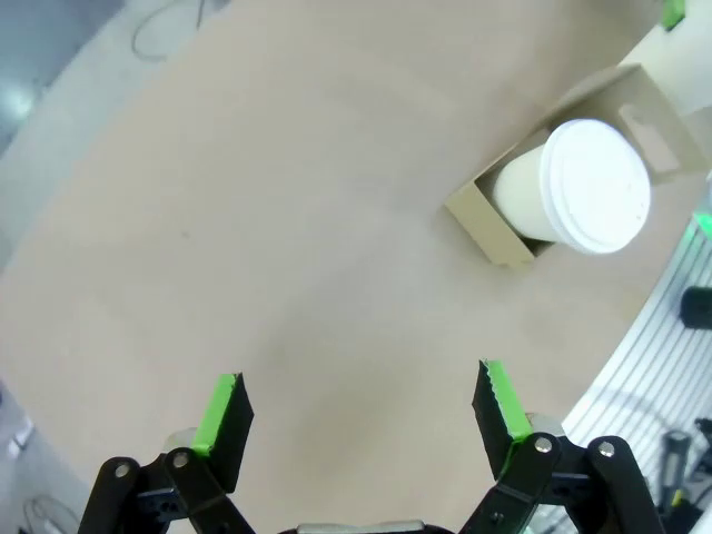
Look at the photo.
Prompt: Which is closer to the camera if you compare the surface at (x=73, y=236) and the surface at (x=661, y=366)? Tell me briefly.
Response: Closer: the surface at (x=73, y=236)

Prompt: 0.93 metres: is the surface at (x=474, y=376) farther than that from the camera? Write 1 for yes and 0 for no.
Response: 0

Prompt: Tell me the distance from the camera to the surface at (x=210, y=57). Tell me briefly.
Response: The depth is 0.387 metres.

